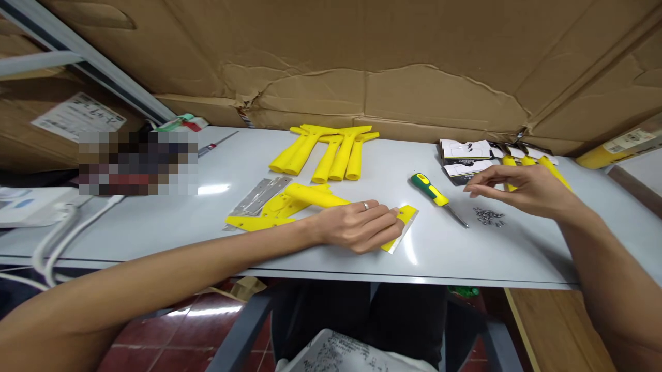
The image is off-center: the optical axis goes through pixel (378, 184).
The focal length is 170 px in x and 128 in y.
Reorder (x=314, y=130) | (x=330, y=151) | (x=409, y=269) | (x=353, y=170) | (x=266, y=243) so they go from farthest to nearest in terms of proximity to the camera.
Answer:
(x=314, y=130), (x=330, y=151), (x=353, y=170), (x=409, y=269), (x=266, y=243)

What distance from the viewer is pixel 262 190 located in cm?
30.0

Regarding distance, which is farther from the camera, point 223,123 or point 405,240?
point 223,123

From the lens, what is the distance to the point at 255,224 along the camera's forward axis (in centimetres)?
26.1

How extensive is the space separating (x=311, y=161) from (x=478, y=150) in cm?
38.0

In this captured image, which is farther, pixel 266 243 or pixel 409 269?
pixel 409 269

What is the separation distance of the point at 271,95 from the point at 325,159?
0.769 ft

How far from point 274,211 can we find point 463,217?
1.067ft

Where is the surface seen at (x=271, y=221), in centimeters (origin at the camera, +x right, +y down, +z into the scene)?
(-17.3, 8.0, 26.7)

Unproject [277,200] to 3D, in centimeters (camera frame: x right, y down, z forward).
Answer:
(-17.5, 3.8, 28.5)

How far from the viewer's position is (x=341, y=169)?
1.051 ft

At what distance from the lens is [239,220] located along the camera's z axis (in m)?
0.260

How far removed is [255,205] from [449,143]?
1.422 ft

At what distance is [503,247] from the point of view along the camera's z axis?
26.4 centimetres

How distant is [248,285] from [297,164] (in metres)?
0.787

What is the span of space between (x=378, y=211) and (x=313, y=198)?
10.5 cm

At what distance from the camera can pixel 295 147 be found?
349mm

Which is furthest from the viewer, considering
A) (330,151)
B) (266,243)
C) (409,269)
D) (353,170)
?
(330,151)

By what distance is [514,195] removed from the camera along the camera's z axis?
0.697 ft

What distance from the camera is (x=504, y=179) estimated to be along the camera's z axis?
24.9 cm

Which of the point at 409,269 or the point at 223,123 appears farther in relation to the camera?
the point at 223,123

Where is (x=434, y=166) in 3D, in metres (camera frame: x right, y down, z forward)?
(0.125, -0.055, 0.374)

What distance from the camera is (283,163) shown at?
321mm
